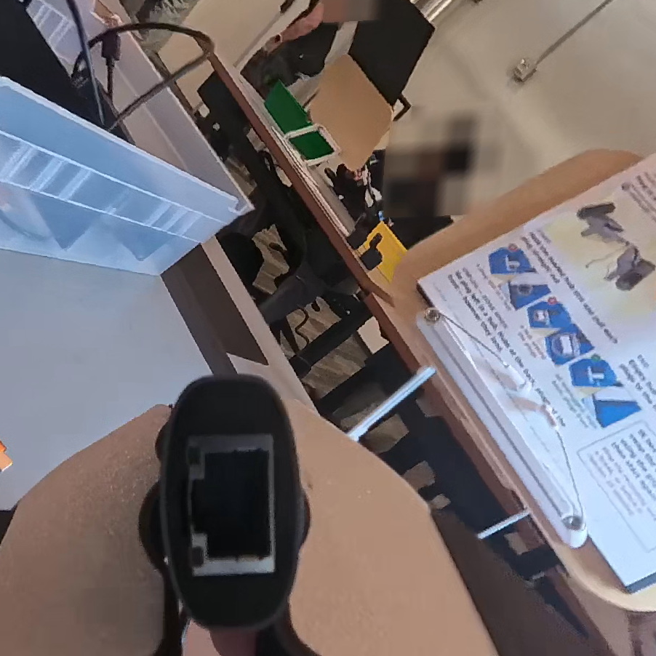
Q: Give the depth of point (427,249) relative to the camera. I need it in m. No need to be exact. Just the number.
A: 0.56
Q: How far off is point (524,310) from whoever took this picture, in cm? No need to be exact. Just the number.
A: 53
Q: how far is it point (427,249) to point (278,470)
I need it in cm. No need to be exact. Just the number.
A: 51
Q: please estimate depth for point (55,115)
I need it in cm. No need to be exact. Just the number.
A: 28
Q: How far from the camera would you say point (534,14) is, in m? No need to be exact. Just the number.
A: 5.21
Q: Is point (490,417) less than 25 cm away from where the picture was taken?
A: no
